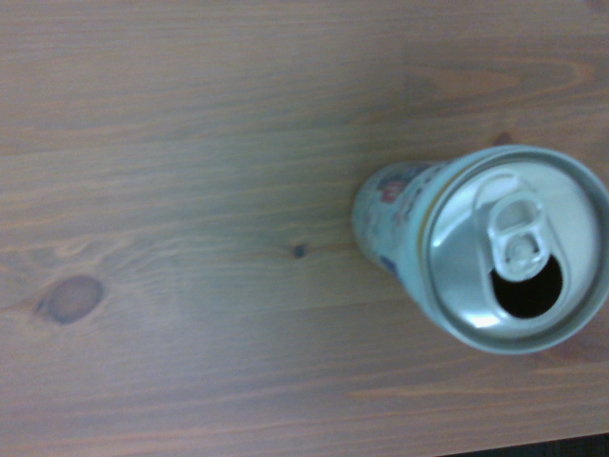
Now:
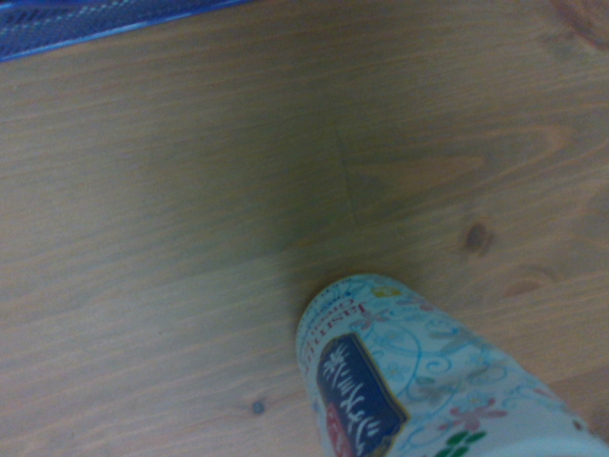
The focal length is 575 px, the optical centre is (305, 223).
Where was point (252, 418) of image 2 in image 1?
[292, 259]
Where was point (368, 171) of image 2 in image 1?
[423, 73]
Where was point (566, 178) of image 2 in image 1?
[587, 109]
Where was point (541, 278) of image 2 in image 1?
hidden
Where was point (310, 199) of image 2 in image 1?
[372, 87]
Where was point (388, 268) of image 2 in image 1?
[426, 157]
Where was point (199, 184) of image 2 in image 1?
[288, 59]
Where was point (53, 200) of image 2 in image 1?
[178, 51]
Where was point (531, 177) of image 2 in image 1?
[557, 103]
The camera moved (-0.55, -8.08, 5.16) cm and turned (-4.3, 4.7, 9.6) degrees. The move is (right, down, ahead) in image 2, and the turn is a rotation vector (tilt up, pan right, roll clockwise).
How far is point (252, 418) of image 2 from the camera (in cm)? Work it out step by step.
In image 1: (292, 259)
Lens distortion: small
Without the rotation = (292, 259) rotated by (4.3, -4.7, -9.6) degrees = (247, 222)
Shift in y = 222 - 418 = -196 px
Pixels from centre = 222 - 223 = -1 px
Depth = (focal length * move down - pixels from centre * move ahead) / shift = (575 * (-8.08) - (-1) * 5.16) / (-196) = (-4646 - (-5.16)) / (-196) = -4640.84 / (-196) = 23.7 cm
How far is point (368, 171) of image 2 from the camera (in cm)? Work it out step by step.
In image 1: (423, 73)
Lens distortion: small
Without the rotation = (423, 73) rotated by (4.3, -4.7, -9.6) degrees = (346, 14)
Shift in y = 14 - 171 = -157 px
Pixels from centre = 14 - 223 = -209 px
Depth = (focal length * move down - pixels from centre * move ahead) / shift = (575 * (-8.08) - (-209) * 5.16) / (-157) = (-4646 - (-1078.44)) / (-157) = -3567.56 / (-157) = 22.7 cm
